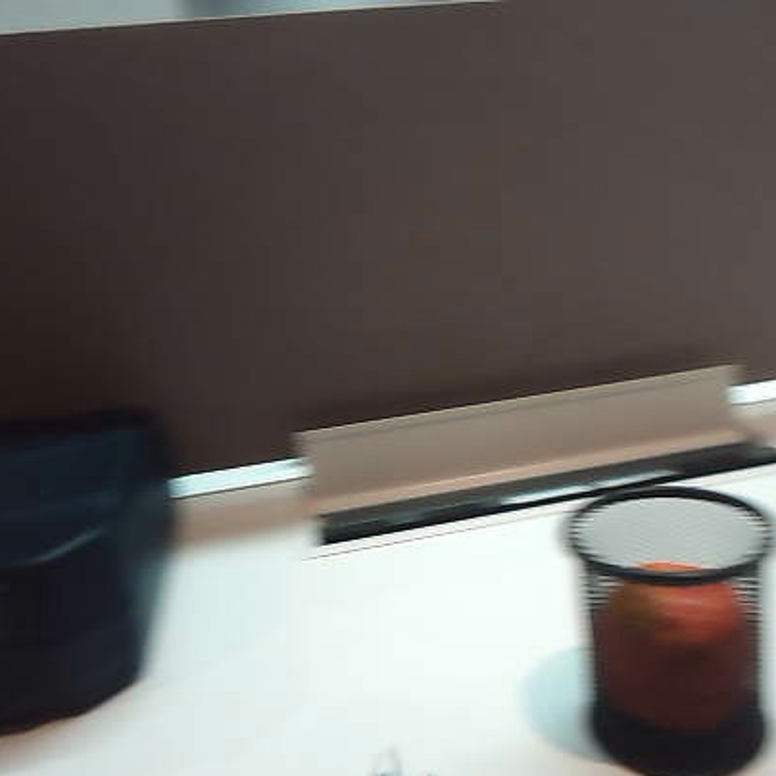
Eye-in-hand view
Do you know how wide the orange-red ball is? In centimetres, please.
approx. 6.1 centimeters
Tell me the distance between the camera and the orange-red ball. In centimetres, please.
approx. 35.0 centimeters
